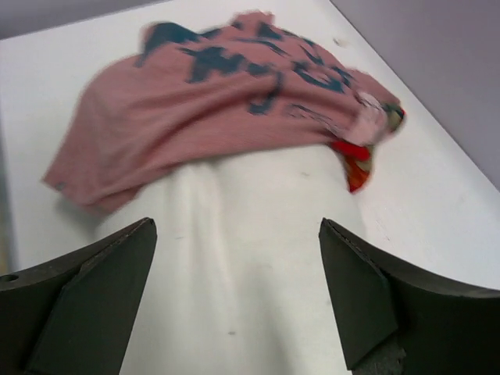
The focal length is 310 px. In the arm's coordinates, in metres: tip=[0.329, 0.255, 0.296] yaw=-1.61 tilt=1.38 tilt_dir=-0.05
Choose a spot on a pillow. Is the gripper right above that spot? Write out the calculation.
Pillow: pixel (234, 266)
Spot straight below the gripper: (235, 276)
Gap right in the picture: about 0.000 m
Gap up in the picture: about 0.008 m
Picture right, in the arm's axes = (cos(yaw), sin(yaw)) = (cos(-1.61), sin(-1.61)) = (-0.039, -0.999)
Picture up, in the arm's axes = (-sin(yaw), cos(yaw)) = (0.999, -0.039)
Move = gap right * picture right + gap up * picture up = 0.000 * (-0.039, -0.999) + 0.008 * (0.999, -0.039) = (0.008, 0.000) m
New position = tip + move = (0.329, 0.255) + (0.008, 0.000) = (0.337, 0.255) m
Distance to move = sqrt(0.008^2 + 0.000^2) = 0.008 m
Lined up (within 0.02 m)? 0.008 < 0.02, so yes
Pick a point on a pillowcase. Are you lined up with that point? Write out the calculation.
Pillowcase: pixel (194, 101)
Spot straight below the gripper: (235, 276)
Gap right in the picture: about -0.046 m
Gap up in the picture: about 0.165 m
Picture right, in the arm's axes = (cos(yaw), sin(yaw)) = (cos(-1.61), sin(-1.61)) = (-0.039, -0.999)
Picture up, in the arm's axes = (-sin(yaw), cos(yaw)) = (0.999, -0.039)
Move = gap right * picture right + gap up * picture up = -0.046 * (-0.039, -0.999) + 0.165 * (0.999, -0.039) = (0.167, 0.040) m
New position = tip + move = (0.329, 0.255) + (0.167, 0.040) = (0.496, 0.295) m
Distance to move = sqrt(0.167^2 + 0.040^2) = 0.172 m
Lined up (within 0.02 m)? 0.172 >= 0.02, so no
